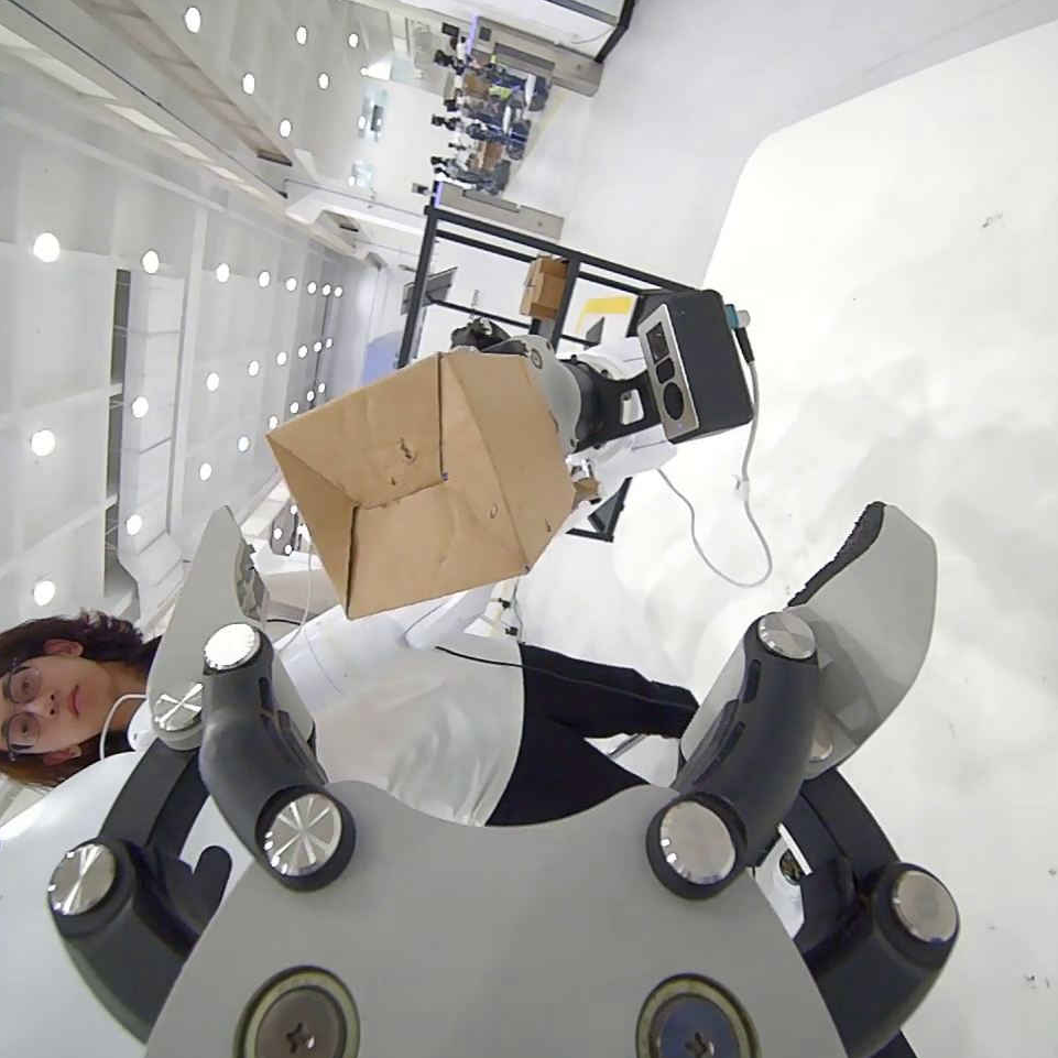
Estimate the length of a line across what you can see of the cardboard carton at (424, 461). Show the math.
Real size ≈ 8.0 cm
Edges: (387, 377), (479, 585)
Size in the image = √((479 − 387)² + (585 − 377)²) = 227 px
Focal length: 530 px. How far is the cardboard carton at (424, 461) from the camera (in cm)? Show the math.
Depth = focal length × real size / size in the image = 530 × 8.0 / 227 = 18.7 cm
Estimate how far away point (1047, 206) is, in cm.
29.4
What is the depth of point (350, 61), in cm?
506.4
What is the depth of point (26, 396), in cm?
335.2
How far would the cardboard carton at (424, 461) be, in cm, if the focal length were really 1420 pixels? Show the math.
Depth = focal length × real size / size in the image = 1420 × 8.0 / 227 = 50.0 cm
